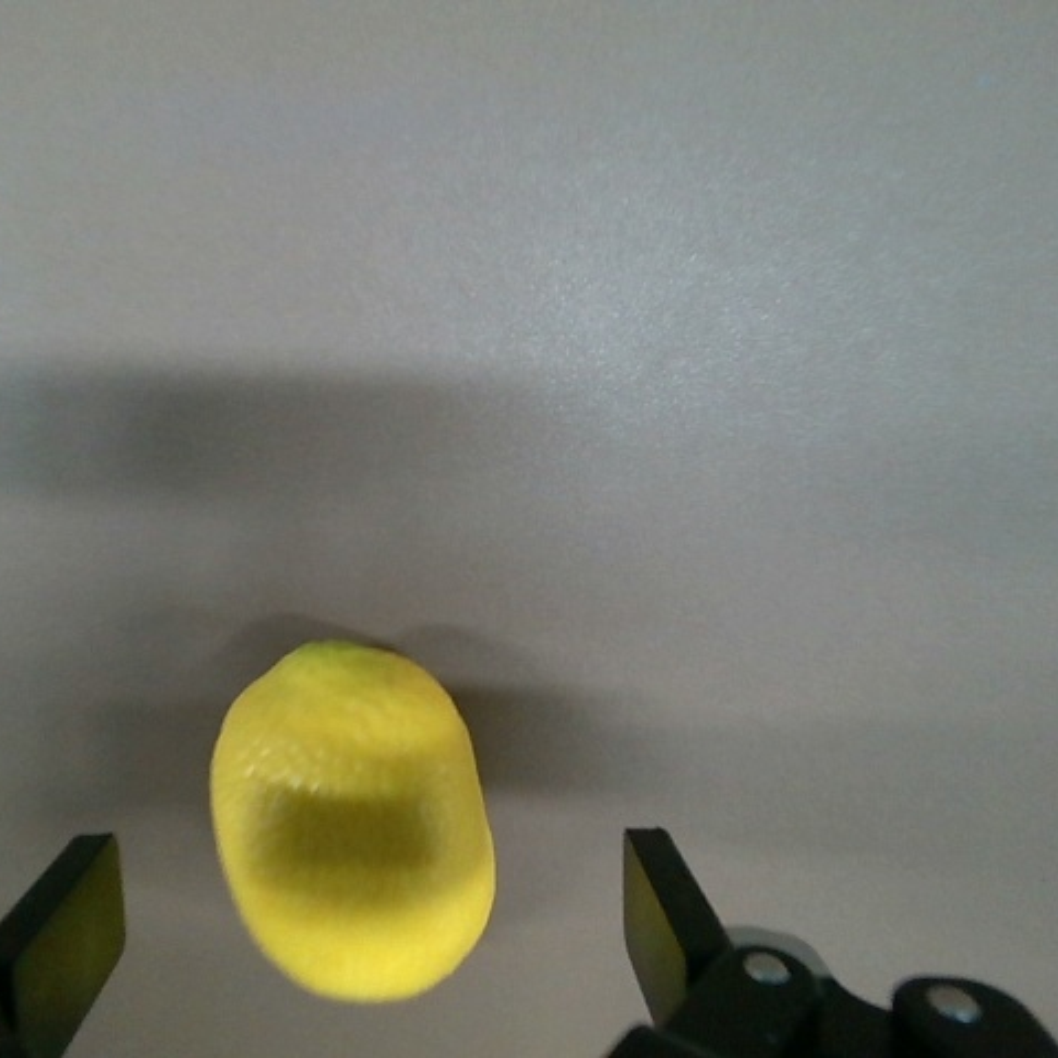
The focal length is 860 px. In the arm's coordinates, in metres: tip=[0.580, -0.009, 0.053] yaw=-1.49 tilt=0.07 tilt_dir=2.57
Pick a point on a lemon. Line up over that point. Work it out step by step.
Lemon: pixel (353, 843)
Going straight down, the gripper lands at: (383, 797)
Error right in the picture: about -0.006 m
Error up in the picture: about -0.010 m
Picture right, in the arm's axes = (cos(yaw), sin(yaw)) = (cos(-1.49), sin(-1.49)) = (0.081, -0.997)
Picture up, in the arm's axes = (-sin(yaw), cos(yaw)) = (0.997, 0.081)
Move = error right * picture right + error up * picture up = -0.006 * (0.081, -0.997) + (-0.010) * (0.997, 0.081) = (-0.010, 0.005) m
New position = tip + move = (0.580, -0.009) + (-0.010, 0.005) = (0.570, -0.004) m
Distance to move = sqrt((-0.010)^2 + 0.005^2) = 0.011 m
Lined up to begin with (within 0.02 m)? 0.011 < 0.02, so yes
